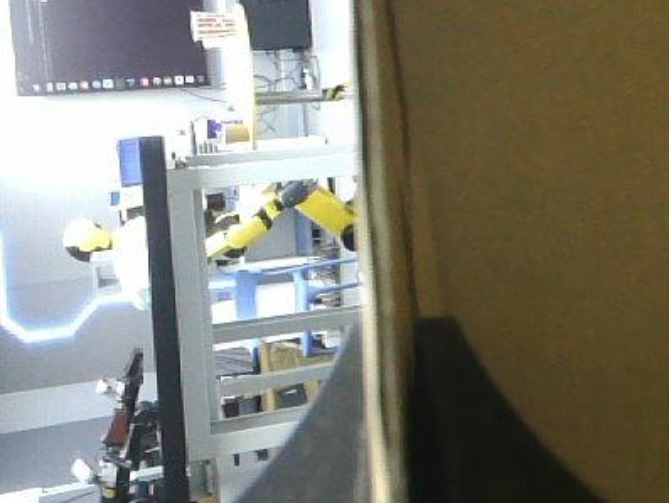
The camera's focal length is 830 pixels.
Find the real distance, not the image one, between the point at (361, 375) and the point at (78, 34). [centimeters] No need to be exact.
559 centimeters.

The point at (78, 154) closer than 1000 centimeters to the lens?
Yes.

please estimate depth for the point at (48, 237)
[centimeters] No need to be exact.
563 centimeters.

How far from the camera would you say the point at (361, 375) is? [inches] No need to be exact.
4 inches.

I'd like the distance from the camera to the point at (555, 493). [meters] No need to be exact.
0.08 meters.

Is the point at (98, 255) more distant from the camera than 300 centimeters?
Yes.

